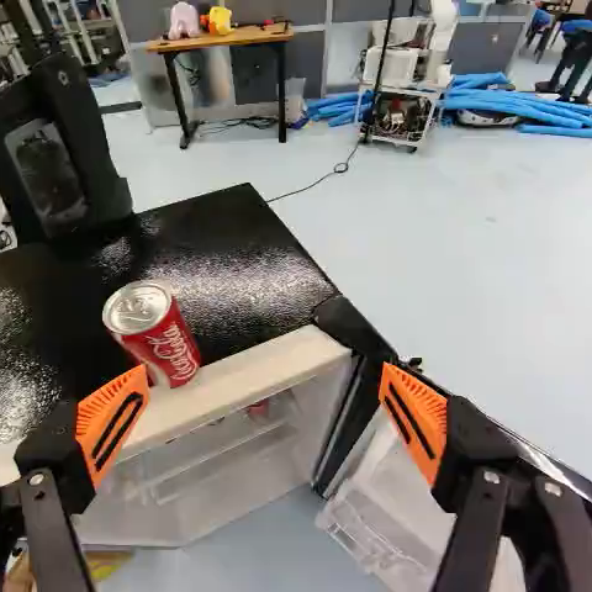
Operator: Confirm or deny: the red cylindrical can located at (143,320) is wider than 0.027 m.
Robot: yes
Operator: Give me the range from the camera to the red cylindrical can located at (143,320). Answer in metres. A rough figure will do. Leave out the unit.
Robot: 0.23
